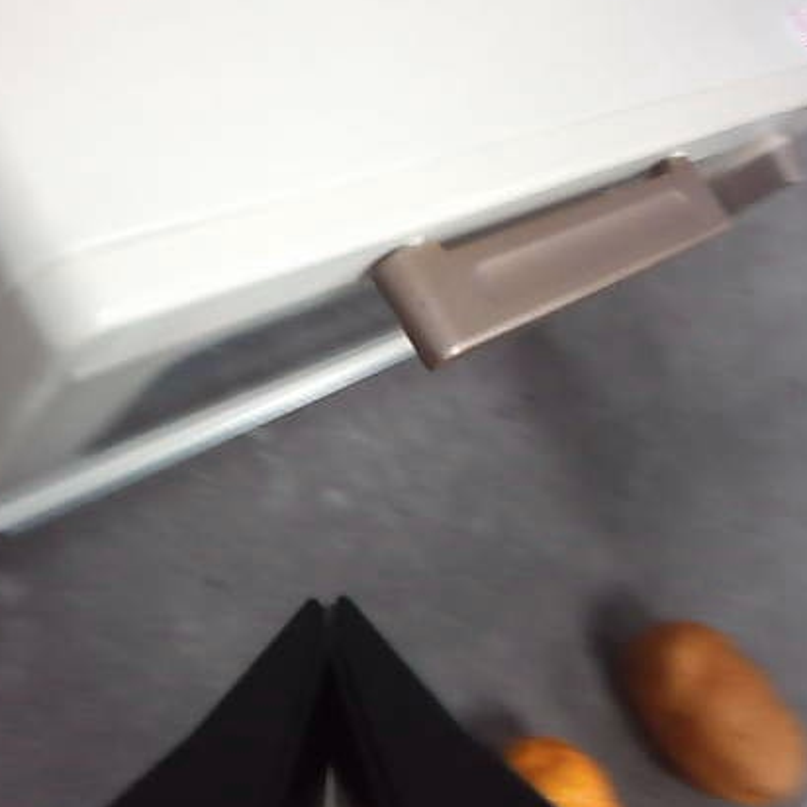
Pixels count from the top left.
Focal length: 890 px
1. Is the potato at (712, 712) leftward or rightward of the gripper?
Right.
2. How far is the fingertip position from the corn at (580, 800)?
Roughly 28 cm.
3. How far is the oven at (279, 114) laterally from where the fingertips are?
Left: 1 cm.
4. Distance from the jaw tips to the oven at (279, 114) along the approach axis?
Roughly 7 cm.
5. What's the gripper-frame vertical offset between the gripper's line and the potato at (712, 712)?
Down: 20 cm.
